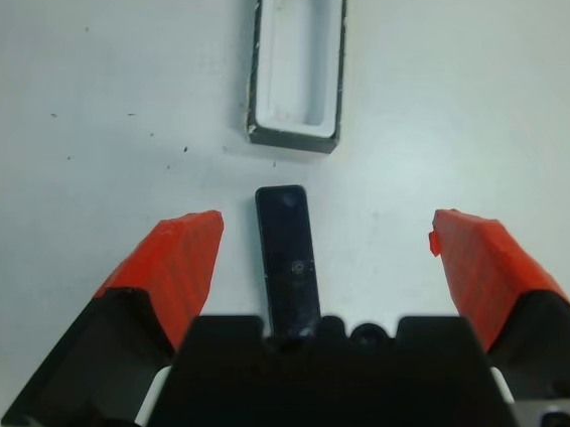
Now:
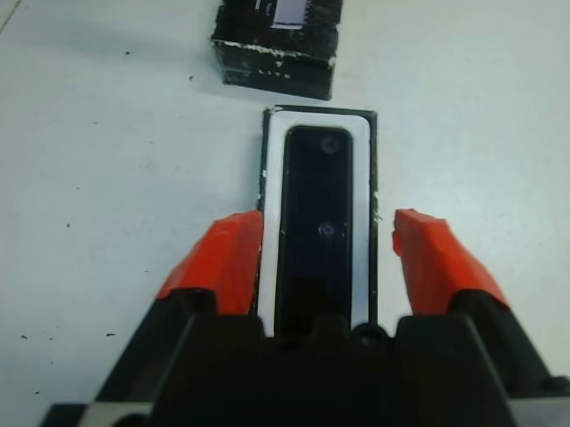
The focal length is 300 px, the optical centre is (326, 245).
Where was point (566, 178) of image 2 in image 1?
[487, 48]
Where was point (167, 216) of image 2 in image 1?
[174, 26]
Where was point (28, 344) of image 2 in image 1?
[58, 120]
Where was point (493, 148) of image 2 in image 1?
[438, 15]
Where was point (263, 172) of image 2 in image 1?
out of view
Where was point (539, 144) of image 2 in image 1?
[471, 18]
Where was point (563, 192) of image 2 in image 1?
[483, 58]
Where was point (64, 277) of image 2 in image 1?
[87, 67]
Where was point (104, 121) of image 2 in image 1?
out of view
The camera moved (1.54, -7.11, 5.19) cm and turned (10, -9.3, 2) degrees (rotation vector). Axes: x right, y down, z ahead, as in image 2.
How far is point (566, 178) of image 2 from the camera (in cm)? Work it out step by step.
In image 1: (487, 48)
Lens distortion: small
Corrected for the turn = (487, 48) rotated by (-10, 9.3, -2) degrees = (529, 95)
Shift in y = 95 - 178 = -83 px
Pixels from centre = 95 - 245 = -150 px
Depth = (focal length * move down - pixels from centre * move ahead) / shift = (300 * (-7.11) - (-150) * 5.19) / (-83) = (-2133 - (-778.5)) / (-83) = -1354.5 / (-83) = 16.3 cm
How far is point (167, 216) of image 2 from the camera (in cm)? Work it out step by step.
In image 1: (174, 26)
Lens distortion: small
Corrected for the turn = (174, 26) rotated by (-10, 9.3, -2) degrees = (237, 112)
Shift in y = 112 - 216 = -104 px
Pixels from centre = 112 - 245 = -133 px
Depth = (focal length * move down - pixels from centre * move ahead) / shift = (300 * (-7.11) - (-133) * 5.19) / (-104) = (-2133 - (-690.27)) / (-104) = -1442.73 / (-104) = 13.9 cm
